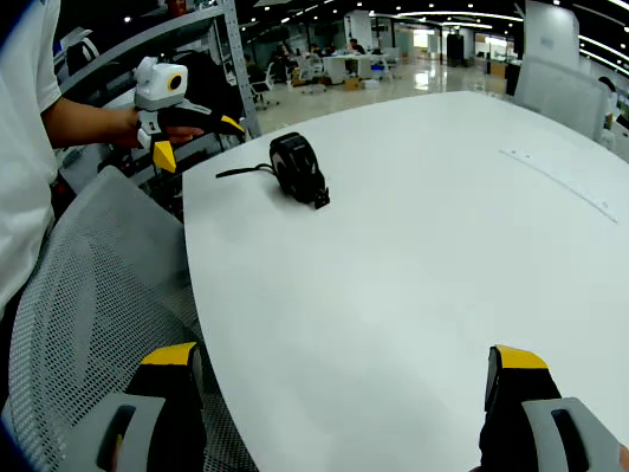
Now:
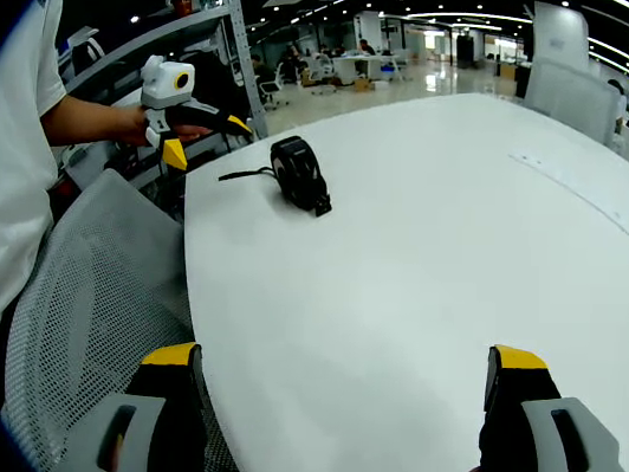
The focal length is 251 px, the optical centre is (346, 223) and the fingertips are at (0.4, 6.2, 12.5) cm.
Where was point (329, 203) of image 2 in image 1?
[328, 196]
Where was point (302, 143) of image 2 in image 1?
[301, 139]
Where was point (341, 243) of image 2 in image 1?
[340, 234]
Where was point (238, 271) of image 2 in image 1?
[241, 264]
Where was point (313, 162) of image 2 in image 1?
[312, 157]
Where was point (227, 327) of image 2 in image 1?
[229, 321]
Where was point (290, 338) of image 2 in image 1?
[288, 335]
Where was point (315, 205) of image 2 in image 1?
[314, 198]
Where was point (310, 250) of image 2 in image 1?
[308, 244]
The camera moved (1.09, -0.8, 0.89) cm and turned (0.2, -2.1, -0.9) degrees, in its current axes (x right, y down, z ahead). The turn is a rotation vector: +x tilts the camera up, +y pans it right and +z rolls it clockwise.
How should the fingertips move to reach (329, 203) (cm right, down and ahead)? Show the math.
In image 1: (328, 196)
Lens distortion: small
With the camera's turn undone = (328, 196) rotated by (-0.2, 2.1, 0.9) degrees = (338, 197)
Disparity in x = 338 - 329 = 9 px, too small to triangulate
Estimated depth: about 32.8 cm
Right of the camera = (x - centre x) * depth / focal length = (329 - 346) * 32.8 / 251 = -2.2 cm
Down from the camera = (y - centre y) * depth / focal length = (203 - 223) * 32.8 / 251 = -2.6 cm
Offset = (right, down, depth) - fingertips = (-2.2, -2.6, 32.8) - (0.4, 6.2, 12.5) = (-2.6, -8.8, 20.3) cm
Between the fingers? no
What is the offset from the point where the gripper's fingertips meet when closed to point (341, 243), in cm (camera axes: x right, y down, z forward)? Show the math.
In image 1: (340, 234)
Lens distortion: small
With the camera's turn undone = (340, 234) rotated by (-0.2, 2.1, 0.9) degrees = (349, 235)
Disparity in x = 349 - 341 = 8 px, too small to triangulate
Estimated depth: about 27.5 cm
Right of the camera = (x - centre x) * depth / focal length = (341 - 346) * 27.5 / 251 = -0.5 cm
Down from the camera = (y - centre y) * depth / focal length = (243 - 223) * 27.5 / 251 = 2.2 cm
Offset = (right, down, depth) - fingertips = (-0.5, 2.2, 27.5) - (0.4, 6.2, 12.5) = (-0.9, -4.0, 15.0) cm
Between the fingers? no
